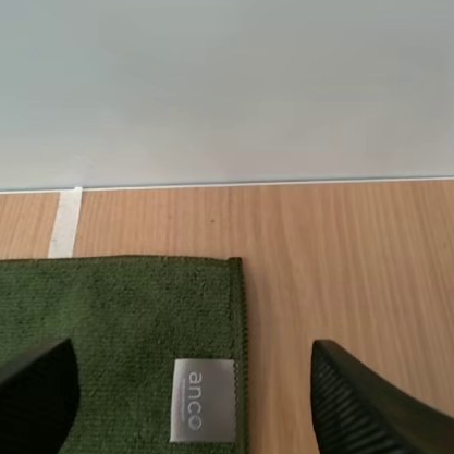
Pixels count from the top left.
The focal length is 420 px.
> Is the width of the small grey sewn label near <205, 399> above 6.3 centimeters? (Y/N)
N
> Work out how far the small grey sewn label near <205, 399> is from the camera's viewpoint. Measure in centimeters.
Roughly 17.1 centimeters
